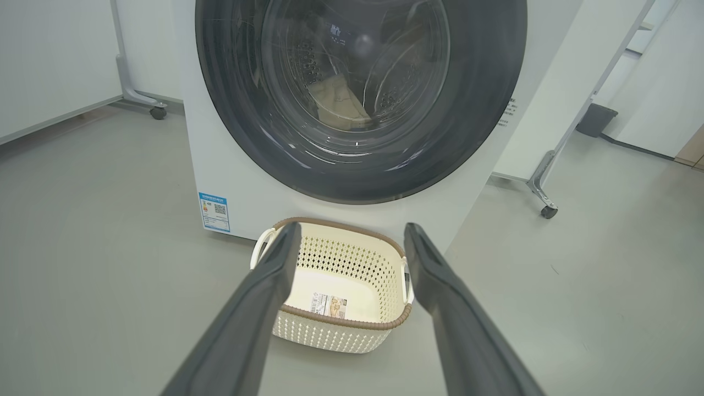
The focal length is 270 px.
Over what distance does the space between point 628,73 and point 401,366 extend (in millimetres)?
4004

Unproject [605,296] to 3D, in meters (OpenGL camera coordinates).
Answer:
(0.771, -0.322, -0.784)

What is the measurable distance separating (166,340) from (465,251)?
77.9 cm

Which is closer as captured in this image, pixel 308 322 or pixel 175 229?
pixel 308 322

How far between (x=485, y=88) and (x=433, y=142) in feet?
0.350

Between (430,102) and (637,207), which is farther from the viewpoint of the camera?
(637,207)

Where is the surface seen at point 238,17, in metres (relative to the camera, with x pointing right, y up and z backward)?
(-0.172, 0.263, -0.394)

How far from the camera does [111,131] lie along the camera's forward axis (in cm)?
100.4

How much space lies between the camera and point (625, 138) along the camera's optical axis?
9.135ft

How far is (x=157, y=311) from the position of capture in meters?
0.503

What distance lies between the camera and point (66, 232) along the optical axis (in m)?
0.601

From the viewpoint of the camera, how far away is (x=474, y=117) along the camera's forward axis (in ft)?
1.335

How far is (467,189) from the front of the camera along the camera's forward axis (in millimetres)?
518

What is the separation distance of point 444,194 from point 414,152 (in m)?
0.128

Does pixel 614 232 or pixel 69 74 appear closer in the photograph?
pixel 69 74

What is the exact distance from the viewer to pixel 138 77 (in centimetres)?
108.0

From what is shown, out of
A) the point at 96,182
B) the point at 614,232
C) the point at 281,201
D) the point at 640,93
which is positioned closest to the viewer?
the point at 281,201

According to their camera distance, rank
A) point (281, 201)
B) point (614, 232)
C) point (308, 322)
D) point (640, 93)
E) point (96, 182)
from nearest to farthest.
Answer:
point (308, 322)
point (281, 201)
point (96, 182)
point (614, 232)
point (640, 93)

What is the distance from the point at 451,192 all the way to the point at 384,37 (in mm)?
304

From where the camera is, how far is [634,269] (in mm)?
935

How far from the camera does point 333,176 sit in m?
0.491

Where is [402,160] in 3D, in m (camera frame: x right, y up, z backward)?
(0.088, 0.054, -0.466)

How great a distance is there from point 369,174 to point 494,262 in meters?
0.576
